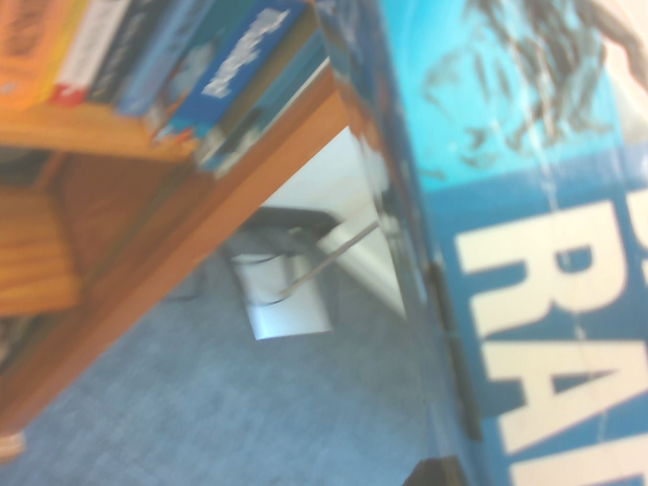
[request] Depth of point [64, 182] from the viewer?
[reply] 0.830 meters
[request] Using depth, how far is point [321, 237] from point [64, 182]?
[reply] 1.020 meters
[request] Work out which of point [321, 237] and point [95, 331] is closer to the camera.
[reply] point [95, 331]
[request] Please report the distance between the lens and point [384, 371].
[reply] 1.704 meters
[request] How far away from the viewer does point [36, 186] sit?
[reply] 0.804 meters
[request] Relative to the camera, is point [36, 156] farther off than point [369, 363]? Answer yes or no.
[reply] no
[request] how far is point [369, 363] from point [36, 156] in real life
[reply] 1.093 meters
